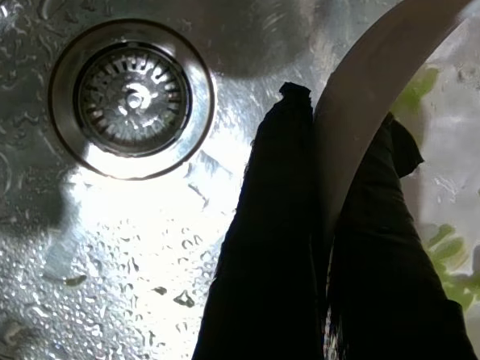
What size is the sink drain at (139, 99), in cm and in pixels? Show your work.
True span ≈ 11.4 cm
Endpoints: (50, 99), (212, 99)
Span in the image = 212 − 50 = 162 px
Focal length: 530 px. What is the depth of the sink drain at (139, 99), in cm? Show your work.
Depth = focal length × true span ÷ span in the image = 530 × 11.4 ÷ 162 = 37.3 cm
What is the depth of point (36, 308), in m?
0.393
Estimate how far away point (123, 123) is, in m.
0.383
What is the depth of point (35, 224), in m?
0.380
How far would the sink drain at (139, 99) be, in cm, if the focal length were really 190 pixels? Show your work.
Depth = focal length × true span ÷ span in the image = 190 × 11.4 ÷ 162 = 13.4 cm
